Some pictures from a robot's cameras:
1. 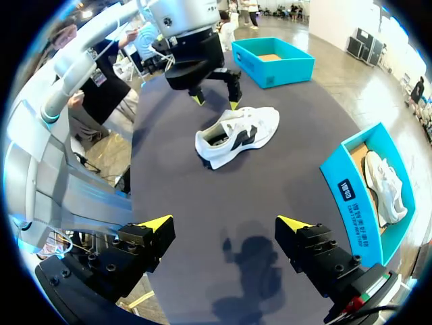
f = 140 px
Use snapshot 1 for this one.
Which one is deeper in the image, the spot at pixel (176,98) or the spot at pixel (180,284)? The spot at pixel (176,98).
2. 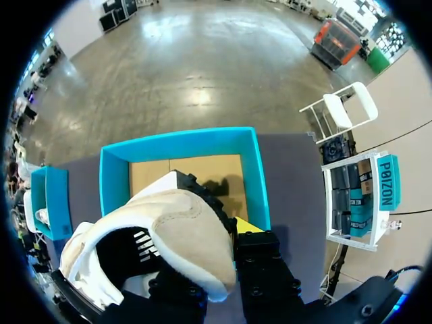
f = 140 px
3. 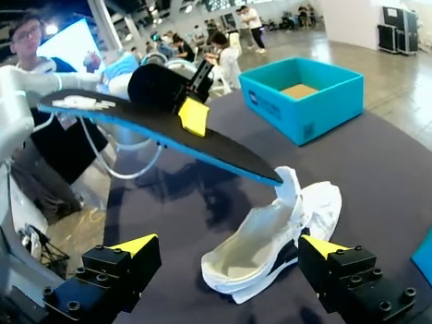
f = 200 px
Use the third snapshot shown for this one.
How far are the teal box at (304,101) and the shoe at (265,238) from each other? 33.6 cm.
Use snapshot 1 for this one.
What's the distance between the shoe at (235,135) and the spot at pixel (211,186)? 16.1 cm.
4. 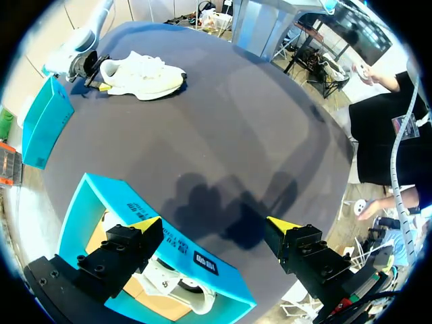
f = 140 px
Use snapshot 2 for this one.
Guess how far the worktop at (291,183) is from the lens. 43.3 cm.
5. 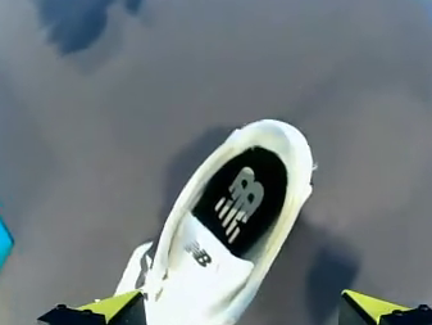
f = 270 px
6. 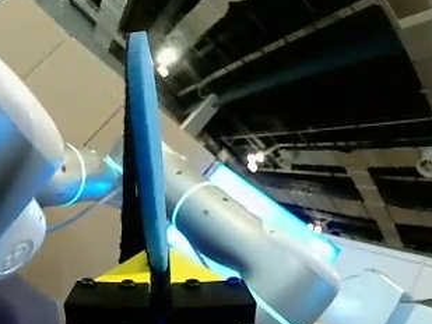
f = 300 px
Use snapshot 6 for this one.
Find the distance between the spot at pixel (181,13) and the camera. 626.5 cm.
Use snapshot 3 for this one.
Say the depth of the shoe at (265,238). 28.3 cm.
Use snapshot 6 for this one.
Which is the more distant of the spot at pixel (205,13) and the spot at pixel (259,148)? The spot at pixel (259,148).
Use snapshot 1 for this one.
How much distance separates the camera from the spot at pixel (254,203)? 37.3 cm.
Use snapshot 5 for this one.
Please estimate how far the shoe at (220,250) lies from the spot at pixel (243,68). 19.1 cm.
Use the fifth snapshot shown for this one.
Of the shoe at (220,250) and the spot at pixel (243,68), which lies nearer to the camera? The shoe at (220,250).
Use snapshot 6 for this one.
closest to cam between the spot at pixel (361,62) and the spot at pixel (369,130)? The spot at pixel (361,62).
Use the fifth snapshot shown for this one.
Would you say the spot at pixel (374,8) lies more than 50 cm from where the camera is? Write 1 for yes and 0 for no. 0
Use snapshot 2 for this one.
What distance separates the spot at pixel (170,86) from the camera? 132.9 cm.
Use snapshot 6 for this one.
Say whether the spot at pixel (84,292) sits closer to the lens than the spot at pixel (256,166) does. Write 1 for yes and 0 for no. 1
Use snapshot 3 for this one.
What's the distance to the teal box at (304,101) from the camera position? 42.4 cm.
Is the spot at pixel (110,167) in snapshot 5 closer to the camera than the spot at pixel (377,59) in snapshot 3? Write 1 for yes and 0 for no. 1
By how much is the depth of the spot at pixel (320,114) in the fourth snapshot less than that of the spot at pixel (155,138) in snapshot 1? 11.9 cm.
